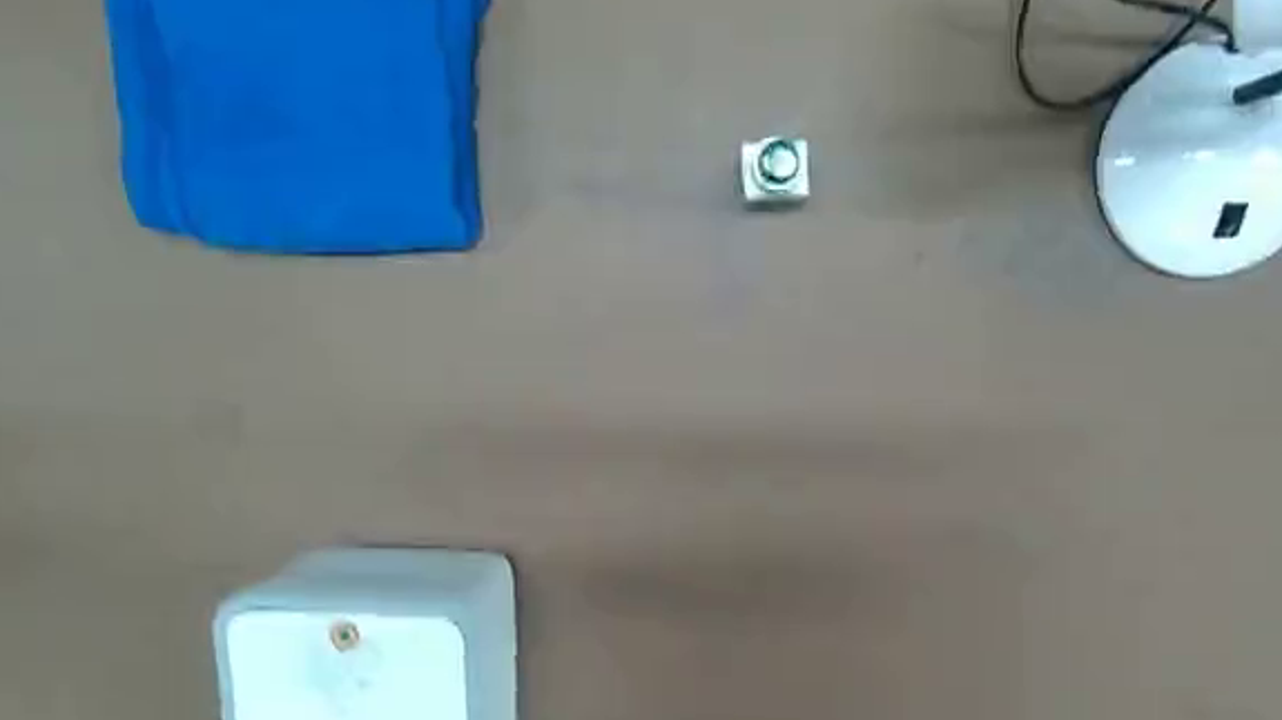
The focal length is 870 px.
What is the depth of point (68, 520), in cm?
58.4
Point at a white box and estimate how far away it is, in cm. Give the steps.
Location: (368, 680)
Opposite edges: (219, 692), (516, 692)
Size in the image = 516 - 219 = 297 px
Actual size ≈ 17.4 cm
Distance from the camera = focal length * actual size / size in the image = 870 * 17.4 / 297 = 51.0 cm
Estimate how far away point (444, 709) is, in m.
0.49
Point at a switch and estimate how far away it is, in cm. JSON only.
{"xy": [1227, 221], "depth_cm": 52.1}
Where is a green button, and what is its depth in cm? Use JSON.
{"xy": [774, 168], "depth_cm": 46.3}
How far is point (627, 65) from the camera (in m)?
0.52
